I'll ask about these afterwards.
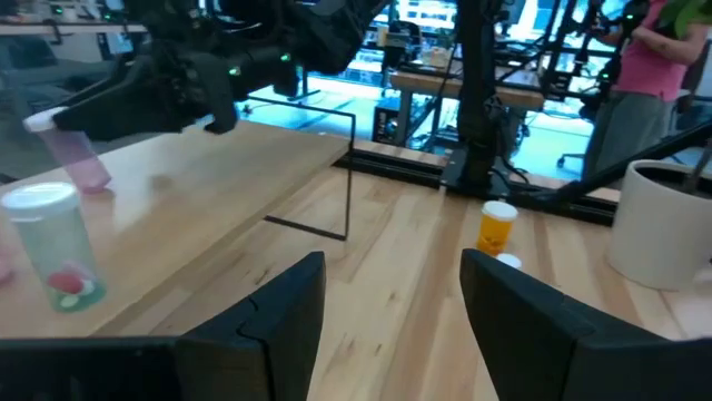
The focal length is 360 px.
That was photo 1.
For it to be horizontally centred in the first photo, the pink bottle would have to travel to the right.
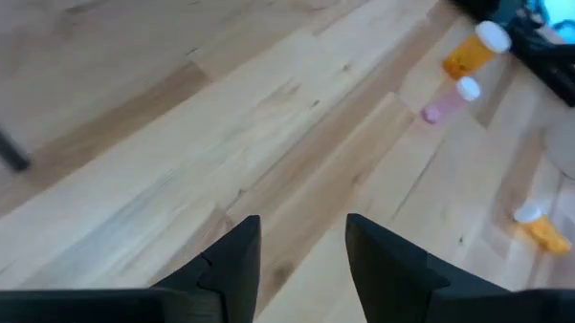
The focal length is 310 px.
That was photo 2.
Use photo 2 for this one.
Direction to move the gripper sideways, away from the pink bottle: left.
